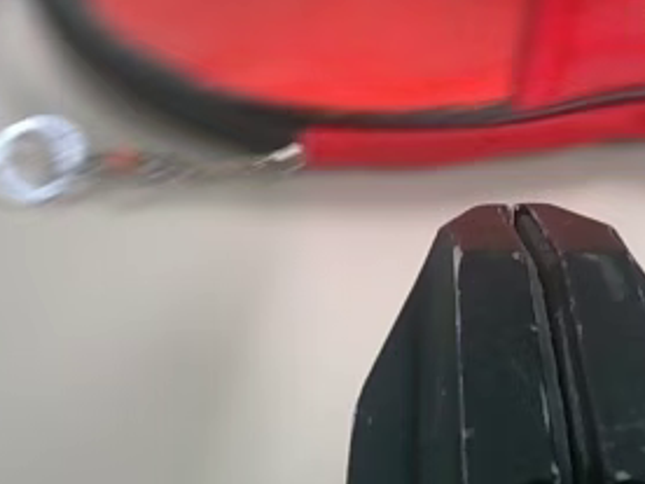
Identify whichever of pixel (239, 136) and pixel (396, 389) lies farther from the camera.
pixel (239, 136)

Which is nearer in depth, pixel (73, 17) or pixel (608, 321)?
pixel (608, 321)

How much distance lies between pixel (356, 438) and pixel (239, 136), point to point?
165 millimetres

